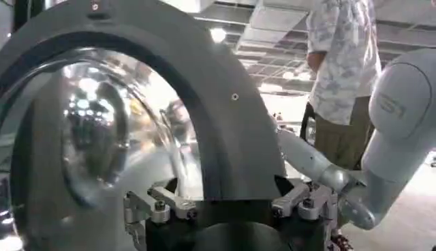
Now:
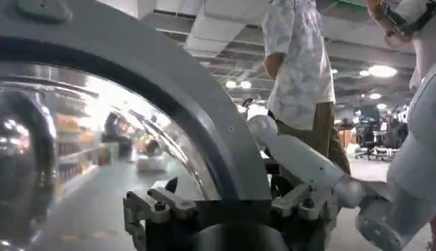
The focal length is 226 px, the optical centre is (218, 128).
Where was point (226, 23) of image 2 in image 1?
[286, 12]
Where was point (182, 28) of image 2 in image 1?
[240, 19]
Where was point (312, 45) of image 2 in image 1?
[357, 40]
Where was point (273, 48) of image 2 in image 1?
[315, 45]
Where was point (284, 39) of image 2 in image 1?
[326, 36]
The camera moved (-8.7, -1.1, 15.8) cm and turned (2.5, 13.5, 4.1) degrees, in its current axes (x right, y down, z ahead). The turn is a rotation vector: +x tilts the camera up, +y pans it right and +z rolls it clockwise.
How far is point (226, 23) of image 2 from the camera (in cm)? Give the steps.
Same point in image 1: (286, 12)
Lens distortion: small
Corrected for the turn = (286, 12) rotated by (-2.5, -13.5, -4.1) degrees = (223, 26)
Parallax in x = 223 - 226 = -3 px, too small to triangulate
Depth by eye ≈ 597.5 cm
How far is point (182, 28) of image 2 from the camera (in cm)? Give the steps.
Same point in image 1: (240, 19)
Lens distortion: small
Corrected for the turn = (240, 19) rotated by (-2.5, -13.5, -4.1) degrees = (179, 31)
Parallax in x = 179 - 182 = -3 px, too small to triangulate
Depth by eye ≈ 662.9 cm
